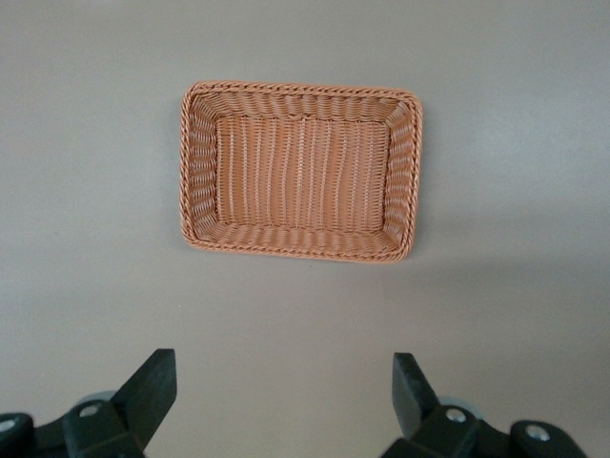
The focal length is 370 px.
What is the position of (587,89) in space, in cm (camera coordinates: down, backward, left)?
(-21.3, -54.3, -41.5)

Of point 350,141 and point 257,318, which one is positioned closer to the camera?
point 350,141

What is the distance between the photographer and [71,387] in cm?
66.3

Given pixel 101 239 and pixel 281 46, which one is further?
pixel 101 239

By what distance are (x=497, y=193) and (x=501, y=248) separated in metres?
0.087

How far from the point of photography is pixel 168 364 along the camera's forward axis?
0.474 ft

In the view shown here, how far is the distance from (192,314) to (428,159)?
464 millimetres

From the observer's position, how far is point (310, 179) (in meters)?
0.587

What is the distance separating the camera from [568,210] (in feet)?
1.853

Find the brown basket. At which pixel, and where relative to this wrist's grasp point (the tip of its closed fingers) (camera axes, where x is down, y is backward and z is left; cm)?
(192, 162), offset (-16.8, -38.8, 16.3)

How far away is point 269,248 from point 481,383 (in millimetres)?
415

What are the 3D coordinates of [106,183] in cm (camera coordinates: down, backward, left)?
(-8.3, -61.5, 33.8)

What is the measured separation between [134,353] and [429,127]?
623 mm

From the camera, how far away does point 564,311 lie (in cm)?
58.2

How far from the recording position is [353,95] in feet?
1.691

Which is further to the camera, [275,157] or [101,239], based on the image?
[101,239]

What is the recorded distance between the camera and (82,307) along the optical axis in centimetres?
64.3

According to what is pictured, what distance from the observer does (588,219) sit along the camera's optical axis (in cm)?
56.4
